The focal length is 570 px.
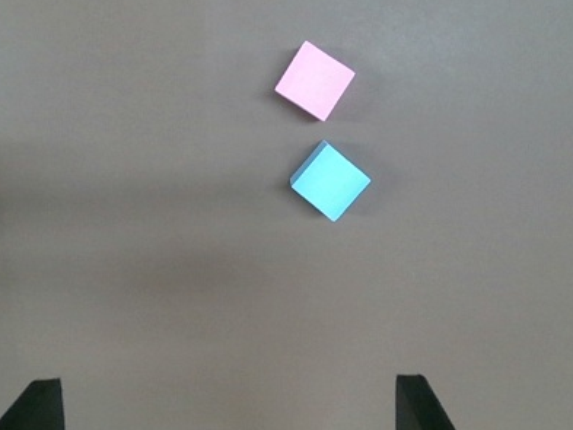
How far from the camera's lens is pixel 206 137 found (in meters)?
0.642

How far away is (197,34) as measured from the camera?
2.025 ft

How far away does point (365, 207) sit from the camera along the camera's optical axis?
0.659 m

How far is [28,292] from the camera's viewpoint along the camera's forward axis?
26.84 inches

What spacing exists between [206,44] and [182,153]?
0.416 feet

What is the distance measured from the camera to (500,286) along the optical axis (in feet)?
2.227

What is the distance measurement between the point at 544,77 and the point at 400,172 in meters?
0.190

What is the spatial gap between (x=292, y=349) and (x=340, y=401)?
0.091 m

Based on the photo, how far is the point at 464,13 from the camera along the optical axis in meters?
0.613

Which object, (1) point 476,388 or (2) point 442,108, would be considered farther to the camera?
(1) point 476,388

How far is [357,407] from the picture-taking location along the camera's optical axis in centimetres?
71.2

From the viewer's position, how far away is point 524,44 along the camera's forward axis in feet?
2.033

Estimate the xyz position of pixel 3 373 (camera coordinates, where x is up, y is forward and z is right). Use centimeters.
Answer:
(-19.9, 70.5, -35.5)

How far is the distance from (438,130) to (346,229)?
0.505 feet

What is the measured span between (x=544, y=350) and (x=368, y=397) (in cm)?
21.9

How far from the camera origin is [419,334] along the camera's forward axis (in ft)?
2.269

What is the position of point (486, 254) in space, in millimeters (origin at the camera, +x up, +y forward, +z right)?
(-45, 671, 233)

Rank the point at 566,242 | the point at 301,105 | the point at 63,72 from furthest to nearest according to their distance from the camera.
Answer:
the point at 566,242 → the point at 63,72 → the point at 301,105

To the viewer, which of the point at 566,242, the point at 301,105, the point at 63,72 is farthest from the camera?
the point at 566,242

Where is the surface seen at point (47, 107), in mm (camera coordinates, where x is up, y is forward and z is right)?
(125, 635, -276)

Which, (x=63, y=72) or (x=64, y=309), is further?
(x=64, y=309)

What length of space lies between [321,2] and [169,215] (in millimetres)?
297

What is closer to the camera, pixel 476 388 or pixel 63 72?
pixel 63 72
